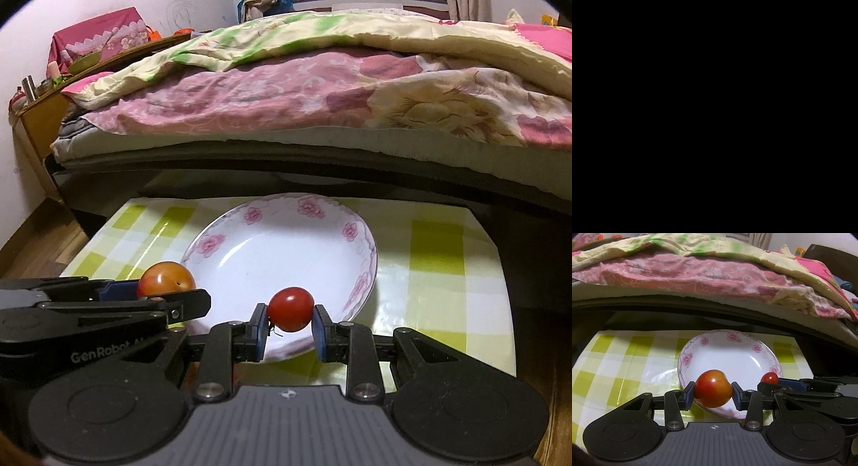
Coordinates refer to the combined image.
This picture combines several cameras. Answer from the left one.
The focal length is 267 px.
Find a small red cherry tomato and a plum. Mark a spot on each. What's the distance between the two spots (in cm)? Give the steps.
Small red cherry tomato: pixel (290, 308), depth ≈ 13.4 cm
Plum: pixel (166, 278), depth ≈ 16.0 cm
Offset across the image ≈ 8.1 cm
Depth offset = 16.0 - 13.4 = 2.6 cm
Straight-line distance = √(offset across the image² + depth offset²) = √(8.1² + 2.6²) = 8.5 cm
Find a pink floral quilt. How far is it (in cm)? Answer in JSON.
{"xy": [286, 90], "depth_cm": 22.3}
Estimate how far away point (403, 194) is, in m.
0.244
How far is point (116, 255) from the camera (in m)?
0.328
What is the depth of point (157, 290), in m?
0.154
